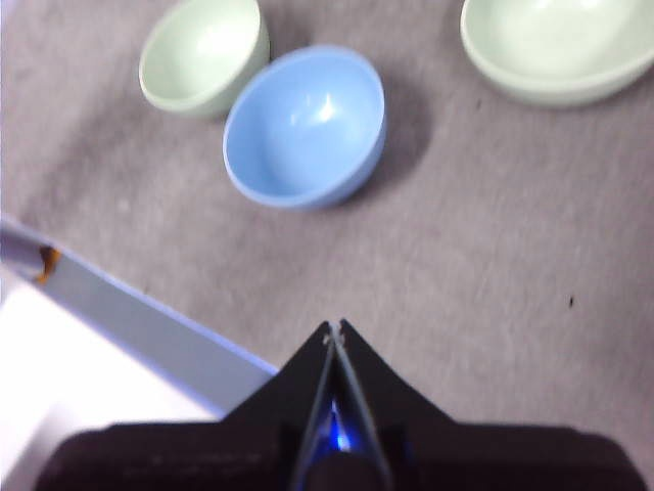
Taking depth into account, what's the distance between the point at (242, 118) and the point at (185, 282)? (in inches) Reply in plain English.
Roughly 6.1 in.
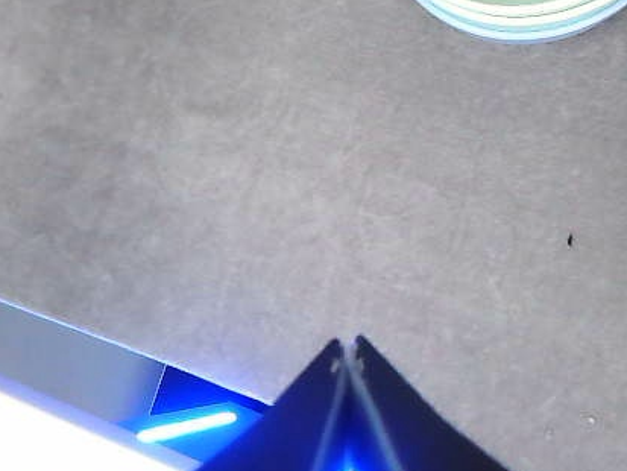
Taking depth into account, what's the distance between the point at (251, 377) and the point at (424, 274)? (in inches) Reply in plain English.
Roughly 4.3 in.
